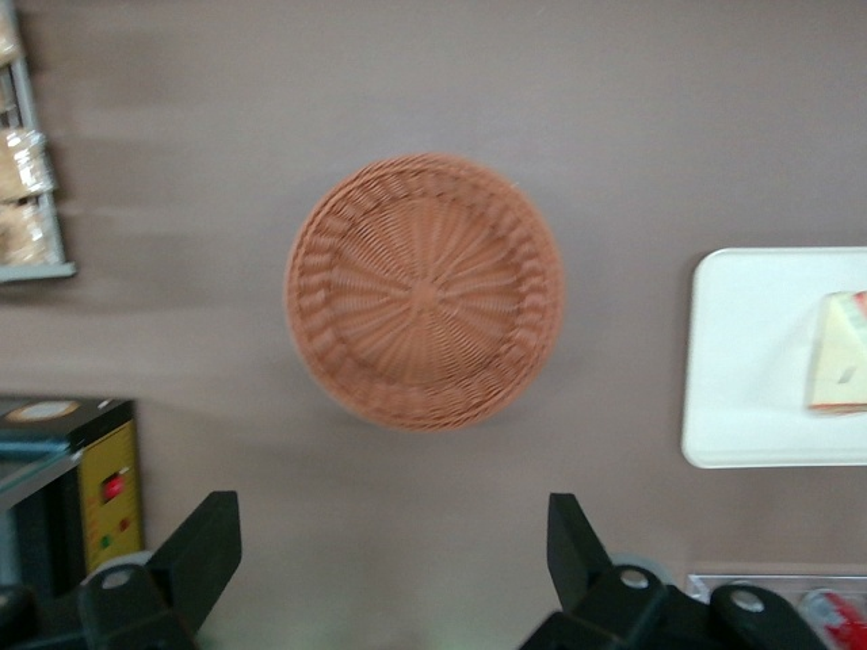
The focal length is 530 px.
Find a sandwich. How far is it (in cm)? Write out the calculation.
Position in the image: (840, 355)
Opposite edges: (836, 293), (836, 412)
Size in pixels = 412 - 293 = 119 px
Real size: about 14.6 cm
Distance from the camera = focal length * real size / size in pixels = 530 * 14.6 / 119 = 65.0 cm
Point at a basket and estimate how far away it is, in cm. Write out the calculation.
Position in the image: (423, 291)
Opposite edges: (327, 194), (523, 391)
Size in pixels = sqrt((523 - 327)^2 + (391 - 194)^2) = 278 px
Real size: about 29.2 cm
Distance from the camera = focal length * real size / size in pixels = 530 * 29.2 / 278 = 55.7 cm
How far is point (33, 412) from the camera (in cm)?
56.6
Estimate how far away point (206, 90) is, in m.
0.57
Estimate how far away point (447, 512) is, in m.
0.66
